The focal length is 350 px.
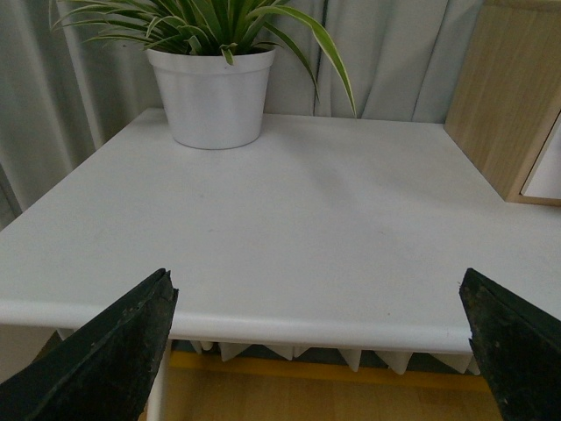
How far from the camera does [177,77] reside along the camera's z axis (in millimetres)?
451

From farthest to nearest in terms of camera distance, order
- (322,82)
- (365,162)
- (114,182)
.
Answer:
(322,82)
(365,162)
(114,182)

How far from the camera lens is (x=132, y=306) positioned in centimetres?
8.0

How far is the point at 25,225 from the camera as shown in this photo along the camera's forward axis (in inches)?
13.95

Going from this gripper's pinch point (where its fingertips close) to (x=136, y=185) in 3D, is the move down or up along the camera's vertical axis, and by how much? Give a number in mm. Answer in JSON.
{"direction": "up", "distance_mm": 55}

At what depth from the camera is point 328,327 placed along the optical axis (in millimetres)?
267

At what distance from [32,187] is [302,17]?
0.68 metres

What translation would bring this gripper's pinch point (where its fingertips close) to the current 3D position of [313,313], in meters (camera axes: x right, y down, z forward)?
(0.016, 0.059, 0.175)

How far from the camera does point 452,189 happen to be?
0.46 meters

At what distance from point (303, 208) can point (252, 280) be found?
131 mm

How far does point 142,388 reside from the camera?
0.272 ft

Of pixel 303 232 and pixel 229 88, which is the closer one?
pixel 303 232

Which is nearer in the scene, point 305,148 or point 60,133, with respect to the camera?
point 305,148

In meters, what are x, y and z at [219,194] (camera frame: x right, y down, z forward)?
(-0.073, -0.026, 0.422)

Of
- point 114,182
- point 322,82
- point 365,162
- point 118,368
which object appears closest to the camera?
point 118,368

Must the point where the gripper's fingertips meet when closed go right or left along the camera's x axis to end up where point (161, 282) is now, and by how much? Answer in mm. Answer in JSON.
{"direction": "left", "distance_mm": 41}

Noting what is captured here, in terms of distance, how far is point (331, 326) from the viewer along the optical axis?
0.875 feet

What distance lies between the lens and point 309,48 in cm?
58.2

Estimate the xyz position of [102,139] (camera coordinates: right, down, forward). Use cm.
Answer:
(-31.6, -13.6, 61.7)

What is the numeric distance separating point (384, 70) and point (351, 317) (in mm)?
478

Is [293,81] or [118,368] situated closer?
[118,368]

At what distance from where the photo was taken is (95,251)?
32.7 centimetres

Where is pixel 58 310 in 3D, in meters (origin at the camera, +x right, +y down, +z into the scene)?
(-0.173, 0.074, 0.270)

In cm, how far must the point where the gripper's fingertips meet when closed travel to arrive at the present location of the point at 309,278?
21.1

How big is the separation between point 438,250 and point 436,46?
15.60 inches

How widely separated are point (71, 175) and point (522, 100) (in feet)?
1.85

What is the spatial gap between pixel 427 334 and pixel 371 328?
42 millimetres
